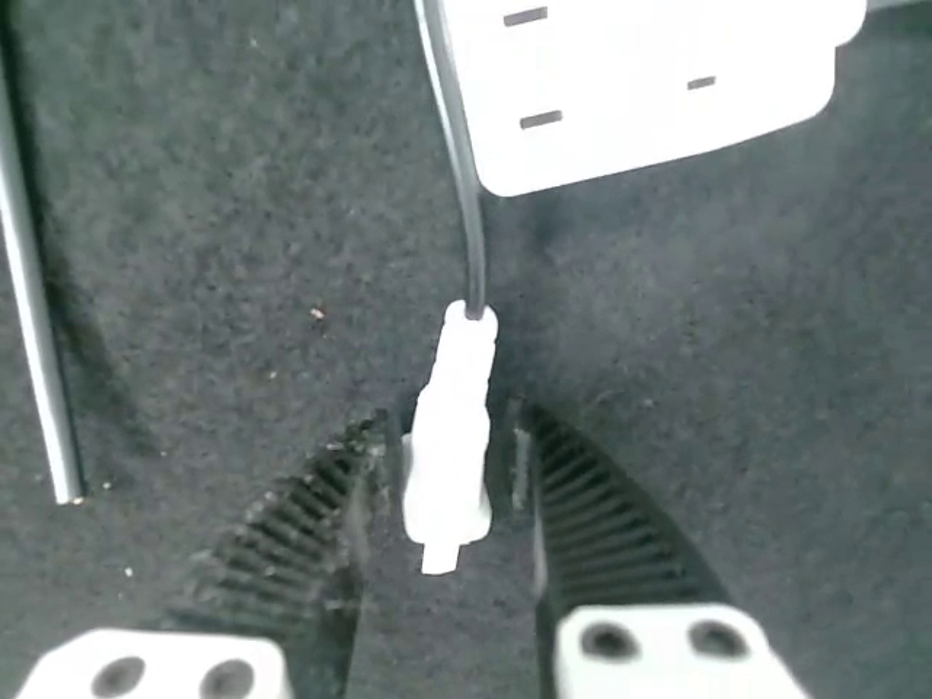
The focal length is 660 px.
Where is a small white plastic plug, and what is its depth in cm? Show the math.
Location: (449, 466)
Edges: (406, 436), (489, 438)
Size in pixels = √((489 − 406)² + (438 − 436)²) = 83 px
Actual size ≈ 1.6 cm
Distance from the camera = focal length × actual size / size in pixels = 660 × 1.6 / 83 = 12.7 cm
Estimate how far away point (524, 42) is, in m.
0.09
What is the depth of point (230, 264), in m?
0.11
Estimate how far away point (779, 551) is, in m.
0.14
